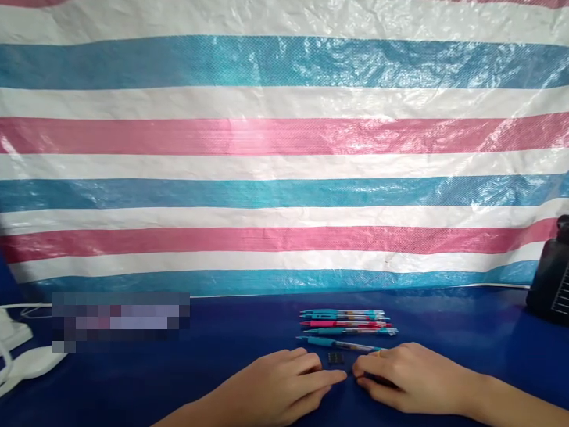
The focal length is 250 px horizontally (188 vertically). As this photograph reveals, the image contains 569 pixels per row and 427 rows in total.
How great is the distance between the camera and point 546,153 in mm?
349

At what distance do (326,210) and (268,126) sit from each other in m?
0.223

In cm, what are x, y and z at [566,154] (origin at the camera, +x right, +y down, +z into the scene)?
(48.1, -13.6, 34.6)

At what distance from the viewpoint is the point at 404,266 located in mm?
481

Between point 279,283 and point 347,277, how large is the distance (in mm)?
152

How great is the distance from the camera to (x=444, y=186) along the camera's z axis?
442 millimetres

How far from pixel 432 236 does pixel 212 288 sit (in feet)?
1.653

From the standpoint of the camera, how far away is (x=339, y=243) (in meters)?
0.523

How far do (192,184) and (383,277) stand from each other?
45.5cm

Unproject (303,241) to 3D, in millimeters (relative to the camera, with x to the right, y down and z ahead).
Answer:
(41, 80, 535)

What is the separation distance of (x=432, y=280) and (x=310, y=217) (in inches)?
12.62

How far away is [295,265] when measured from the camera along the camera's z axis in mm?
559

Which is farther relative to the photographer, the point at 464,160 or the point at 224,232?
the point at 224,232

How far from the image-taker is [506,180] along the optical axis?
389mm

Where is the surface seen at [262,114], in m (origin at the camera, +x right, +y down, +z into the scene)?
(-0.033, -0.208, 0.410)

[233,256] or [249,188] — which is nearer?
[249,188]

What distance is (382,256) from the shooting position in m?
0.501

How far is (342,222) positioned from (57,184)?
53.7 centimetres

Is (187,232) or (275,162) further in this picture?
(187,232)

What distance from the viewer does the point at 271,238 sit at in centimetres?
54.4

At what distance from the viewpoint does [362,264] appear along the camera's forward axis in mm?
520
